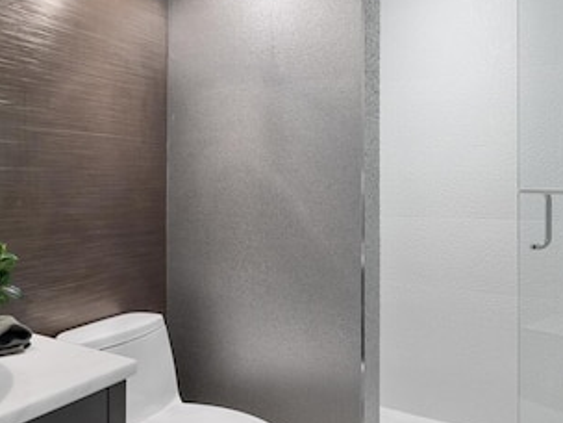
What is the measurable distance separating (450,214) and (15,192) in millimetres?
1967

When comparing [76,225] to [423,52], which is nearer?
[76,225]

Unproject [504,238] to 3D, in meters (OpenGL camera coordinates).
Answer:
(0.94, -0.11, -2.67)

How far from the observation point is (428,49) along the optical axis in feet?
9.05

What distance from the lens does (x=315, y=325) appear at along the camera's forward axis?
193cm

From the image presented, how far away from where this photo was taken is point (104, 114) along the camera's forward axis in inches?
70.3

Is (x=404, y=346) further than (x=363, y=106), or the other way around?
(x=404, y=346)

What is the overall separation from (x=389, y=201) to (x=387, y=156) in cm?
22

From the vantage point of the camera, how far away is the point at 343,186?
73.7 inches

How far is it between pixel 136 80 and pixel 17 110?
0.56 metres

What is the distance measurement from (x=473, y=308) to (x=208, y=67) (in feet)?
5.33

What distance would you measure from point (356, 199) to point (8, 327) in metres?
1.14

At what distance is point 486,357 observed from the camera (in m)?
2.72

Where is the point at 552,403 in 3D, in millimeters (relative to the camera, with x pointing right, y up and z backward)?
(967, -701, -2323)

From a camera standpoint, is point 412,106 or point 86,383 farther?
point 412,106

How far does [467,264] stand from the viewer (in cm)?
274

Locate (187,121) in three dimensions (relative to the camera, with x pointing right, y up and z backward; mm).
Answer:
(-363, 345, -2102)

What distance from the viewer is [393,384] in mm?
2911

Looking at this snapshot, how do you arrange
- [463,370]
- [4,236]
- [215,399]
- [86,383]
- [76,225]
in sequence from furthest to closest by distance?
[463,370]
[215,399]
[76,225]
[4,236]
[86,383]

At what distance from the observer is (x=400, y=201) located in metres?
2.85

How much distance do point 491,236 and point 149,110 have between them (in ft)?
5.30

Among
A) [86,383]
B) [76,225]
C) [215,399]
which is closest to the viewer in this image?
[86,383]

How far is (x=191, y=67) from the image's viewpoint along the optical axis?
82.1 inches
